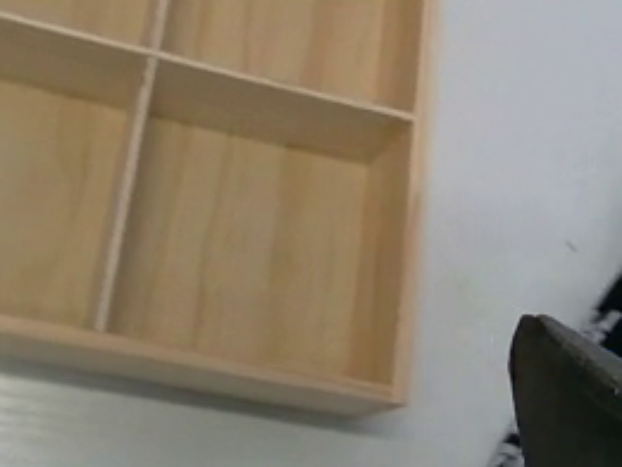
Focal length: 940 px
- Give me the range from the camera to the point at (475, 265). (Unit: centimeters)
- Depth: 42.3 cm.
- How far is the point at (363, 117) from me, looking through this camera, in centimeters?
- It's 37.5 cm away.
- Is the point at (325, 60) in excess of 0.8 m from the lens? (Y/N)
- N
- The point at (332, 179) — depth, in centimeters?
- About 40.6 cm from the camera.
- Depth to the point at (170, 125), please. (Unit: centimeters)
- About 38.8 cm.
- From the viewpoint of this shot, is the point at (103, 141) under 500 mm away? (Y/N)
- Y
